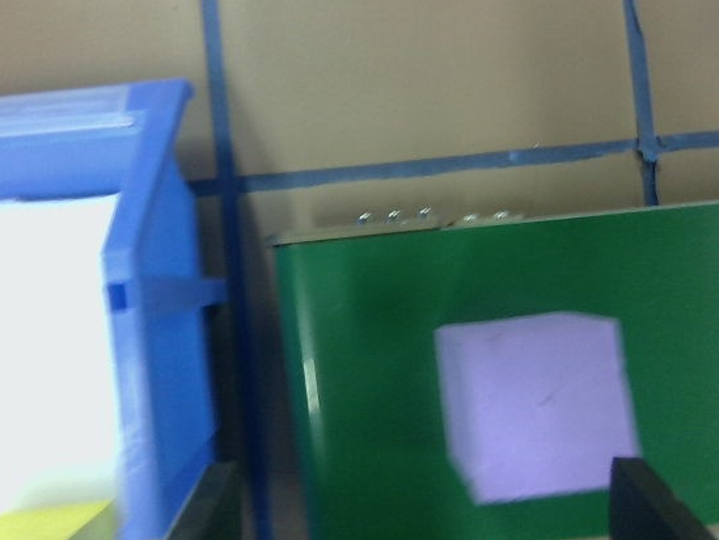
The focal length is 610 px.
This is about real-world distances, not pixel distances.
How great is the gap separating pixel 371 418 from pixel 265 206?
13.3 centimetres

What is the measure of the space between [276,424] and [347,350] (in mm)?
88

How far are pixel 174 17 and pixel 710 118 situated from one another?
31.0cm

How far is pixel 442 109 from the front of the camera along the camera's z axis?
13.62 inches

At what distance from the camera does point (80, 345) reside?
314mm

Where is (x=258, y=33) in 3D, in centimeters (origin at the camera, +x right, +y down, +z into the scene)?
(-5.8, -13.6, 34.7)

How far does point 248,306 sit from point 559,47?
0.230 metres

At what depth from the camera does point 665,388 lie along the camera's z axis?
274 millimetres

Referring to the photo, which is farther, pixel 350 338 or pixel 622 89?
pixel 622 89

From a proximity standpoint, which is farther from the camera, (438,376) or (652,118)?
(652,118)

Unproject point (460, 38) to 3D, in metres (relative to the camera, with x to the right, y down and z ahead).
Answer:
(0.058, -0.133, 0.345)

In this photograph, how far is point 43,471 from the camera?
31.4cm

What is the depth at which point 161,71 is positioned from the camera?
0.342m

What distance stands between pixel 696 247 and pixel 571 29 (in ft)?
0.485

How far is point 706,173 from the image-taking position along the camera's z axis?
33.6 cm

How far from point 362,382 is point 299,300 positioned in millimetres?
47

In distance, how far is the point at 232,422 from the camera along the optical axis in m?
0.334

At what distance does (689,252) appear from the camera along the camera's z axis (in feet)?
0.901

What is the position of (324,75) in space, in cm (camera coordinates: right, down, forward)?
(-2.0, -11.2, 34.8)

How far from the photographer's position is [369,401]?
276 millimetres

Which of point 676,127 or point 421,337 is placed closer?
point 421,337
